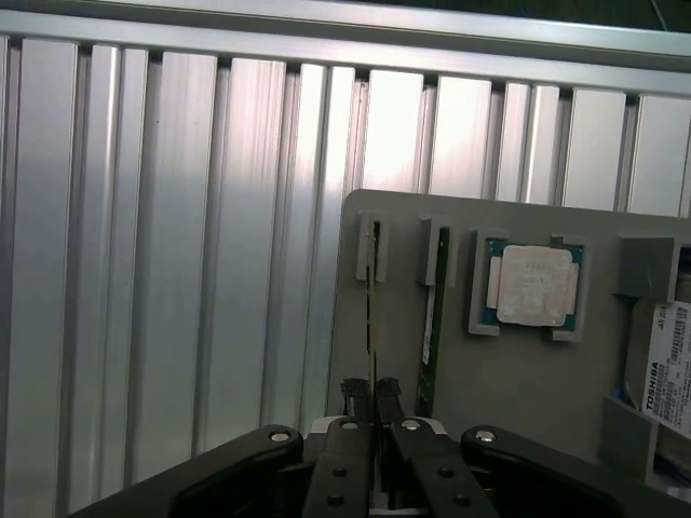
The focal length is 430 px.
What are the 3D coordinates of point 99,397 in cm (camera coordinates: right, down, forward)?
(-14.5, 7.9, 24.9)

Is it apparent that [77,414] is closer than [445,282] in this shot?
No

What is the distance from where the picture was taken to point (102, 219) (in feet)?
0.803

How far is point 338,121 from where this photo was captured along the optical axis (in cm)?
24.5

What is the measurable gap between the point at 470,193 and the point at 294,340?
13.4cm

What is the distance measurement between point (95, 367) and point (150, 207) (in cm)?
10.0

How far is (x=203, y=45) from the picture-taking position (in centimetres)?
24.2

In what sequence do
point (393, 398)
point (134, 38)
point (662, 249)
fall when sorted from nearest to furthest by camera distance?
point (393, 398)
point (662, 249)
point (134, 38)

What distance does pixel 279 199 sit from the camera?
24.9cm

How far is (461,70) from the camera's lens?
0.802ft

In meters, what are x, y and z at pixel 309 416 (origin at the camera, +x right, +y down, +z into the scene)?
(-0.021, 0.090, 0.251)

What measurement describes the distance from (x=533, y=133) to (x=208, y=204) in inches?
7.65

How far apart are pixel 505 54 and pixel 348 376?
0.209m

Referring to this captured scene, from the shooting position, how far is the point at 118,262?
24.6 centimetres

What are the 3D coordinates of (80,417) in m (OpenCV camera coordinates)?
(-0.157, 0.091, 0.249)

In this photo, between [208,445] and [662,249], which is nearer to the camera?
[662,249]

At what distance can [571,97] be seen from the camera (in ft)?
0.817

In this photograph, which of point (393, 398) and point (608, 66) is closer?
point (393, 398)

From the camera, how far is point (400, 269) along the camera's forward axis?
0.240m

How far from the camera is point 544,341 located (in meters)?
0.243

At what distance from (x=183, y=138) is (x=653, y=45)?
0.279m

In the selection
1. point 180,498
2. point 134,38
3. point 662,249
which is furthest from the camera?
point 134,38

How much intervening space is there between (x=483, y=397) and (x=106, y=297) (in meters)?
0.227
